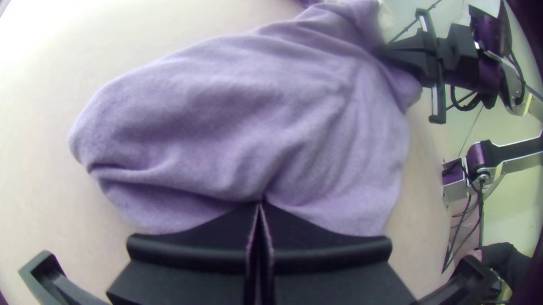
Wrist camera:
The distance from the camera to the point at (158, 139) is 0.09 metres.
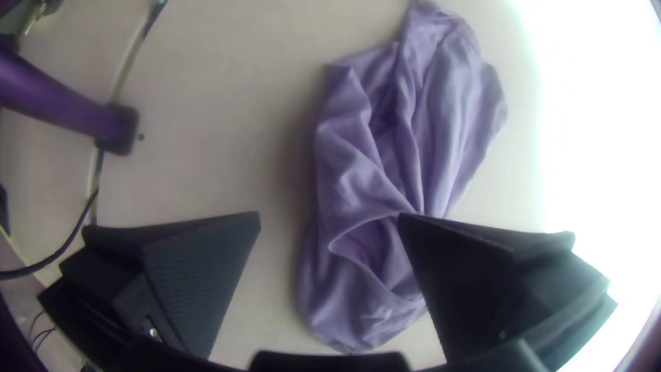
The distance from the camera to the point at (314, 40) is 0.22 metres.
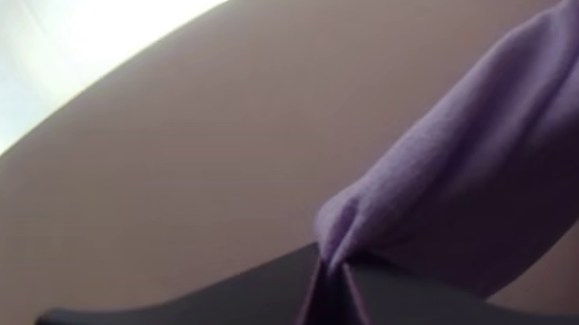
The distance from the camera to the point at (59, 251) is 0.39 metres.
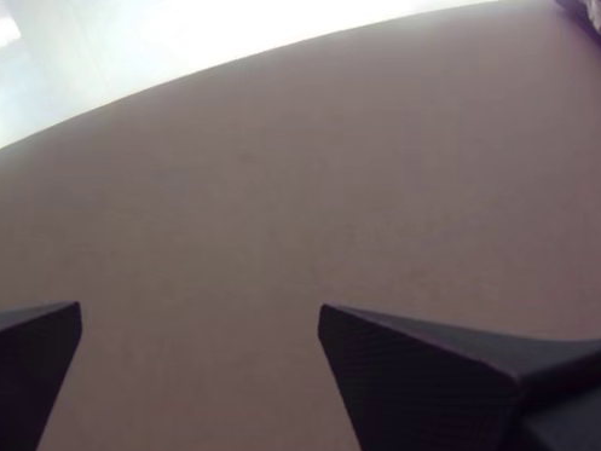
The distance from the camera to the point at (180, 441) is 0.23 metres.
